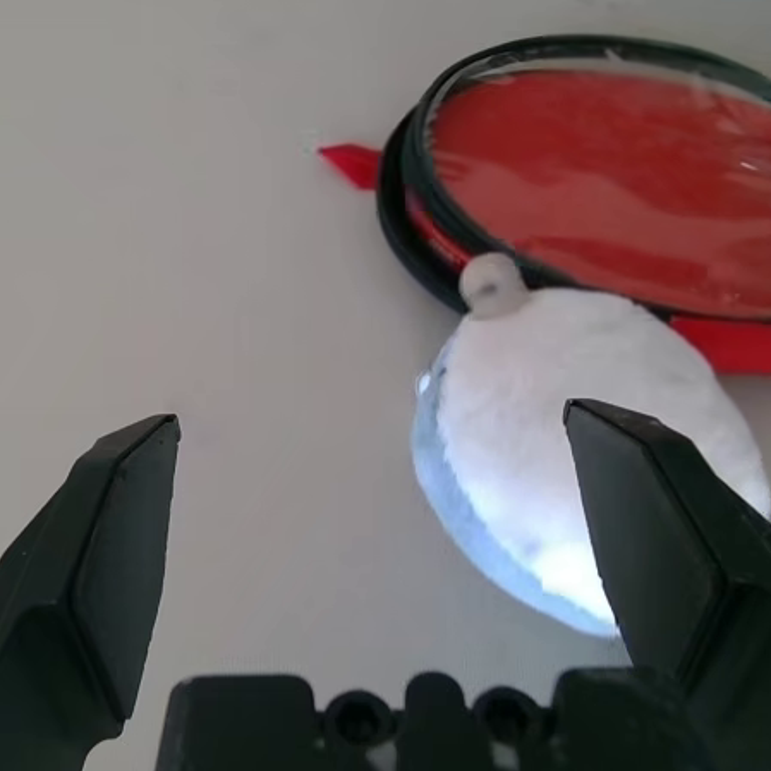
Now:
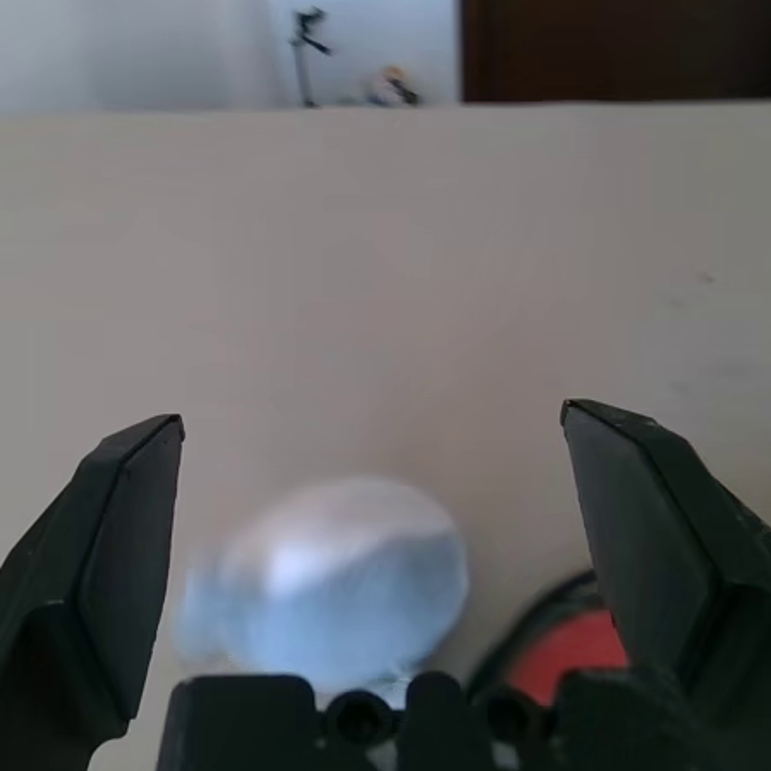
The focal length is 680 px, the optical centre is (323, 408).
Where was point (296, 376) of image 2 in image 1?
out of view
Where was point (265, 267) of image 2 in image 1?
out of view
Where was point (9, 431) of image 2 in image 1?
out of view
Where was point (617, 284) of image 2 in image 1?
out of view
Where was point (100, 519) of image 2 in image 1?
on the gripper
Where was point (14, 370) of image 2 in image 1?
out of view
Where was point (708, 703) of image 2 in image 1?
on the gripper
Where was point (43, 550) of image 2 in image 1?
on the gripper
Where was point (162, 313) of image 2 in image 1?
out of view
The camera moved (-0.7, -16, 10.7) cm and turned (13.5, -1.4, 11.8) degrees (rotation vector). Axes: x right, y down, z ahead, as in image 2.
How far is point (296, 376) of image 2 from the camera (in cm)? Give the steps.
In image 1: out of view, so can't triangulate
Depth by eye ≈ 38.0 cm
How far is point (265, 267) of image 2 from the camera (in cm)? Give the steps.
In image 1: out of view, so can't triangulate
Depth by eye ≈ 47.5 cm
